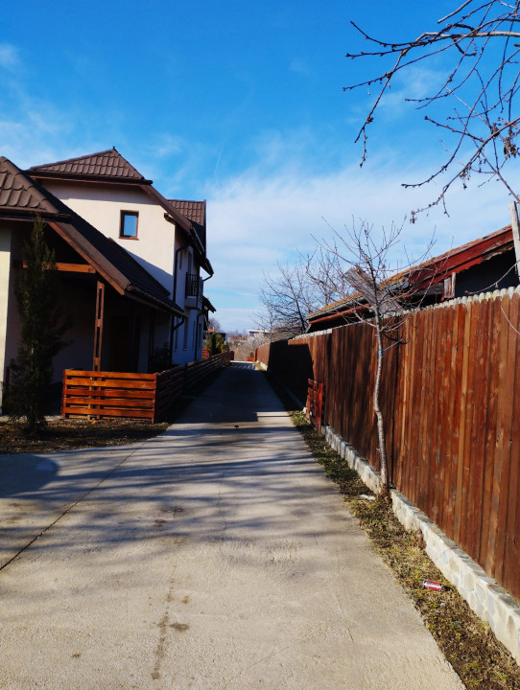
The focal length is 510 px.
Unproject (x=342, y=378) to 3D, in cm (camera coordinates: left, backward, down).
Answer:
(-146, -916, 59)

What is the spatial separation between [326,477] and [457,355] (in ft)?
11.5

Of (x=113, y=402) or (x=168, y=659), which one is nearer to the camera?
(x=168, y=659)

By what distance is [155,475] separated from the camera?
659 cm

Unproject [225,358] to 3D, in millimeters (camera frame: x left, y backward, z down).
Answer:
(2966, -44781, 1212)

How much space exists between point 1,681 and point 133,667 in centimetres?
64

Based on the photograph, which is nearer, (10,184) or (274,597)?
(274,597)

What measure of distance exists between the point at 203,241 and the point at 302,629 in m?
24.5

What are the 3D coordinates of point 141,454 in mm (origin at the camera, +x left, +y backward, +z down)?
(1791, -7773, 1661)

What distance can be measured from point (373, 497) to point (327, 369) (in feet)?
17.8

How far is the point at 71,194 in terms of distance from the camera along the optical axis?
18453mm

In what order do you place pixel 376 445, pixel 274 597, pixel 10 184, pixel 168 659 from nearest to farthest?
pixel 168 659 → pixel 274 597 → pixel 376 445 → pixel 10 184

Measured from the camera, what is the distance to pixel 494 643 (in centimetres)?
296

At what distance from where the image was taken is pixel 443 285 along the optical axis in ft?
28.8

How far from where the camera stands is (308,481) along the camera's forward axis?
6.76 metres

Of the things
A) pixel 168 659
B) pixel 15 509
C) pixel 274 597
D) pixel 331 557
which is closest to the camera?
pixel 168 659

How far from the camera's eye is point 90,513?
5.11m

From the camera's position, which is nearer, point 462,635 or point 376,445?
point 462,635

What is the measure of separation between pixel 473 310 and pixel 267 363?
3806cm

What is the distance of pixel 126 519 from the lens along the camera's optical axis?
4961 mm

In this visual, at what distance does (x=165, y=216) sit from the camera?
60.6 ft

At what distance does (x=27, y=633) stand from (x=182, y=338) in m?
20.9

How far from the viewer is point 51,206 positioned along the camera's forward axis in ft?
32.9
